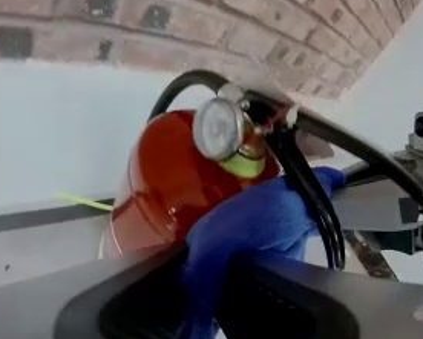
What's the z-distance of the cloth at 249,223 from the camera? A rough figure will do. Roughly 108 millimeters.
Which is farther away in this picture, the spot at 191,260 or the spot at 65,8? The spot at 65,8.
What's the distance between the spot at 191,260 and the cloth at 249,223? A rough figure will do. Roughly 31 millimeters.
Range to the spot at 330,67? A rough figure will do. Roughly 566 millimeters.
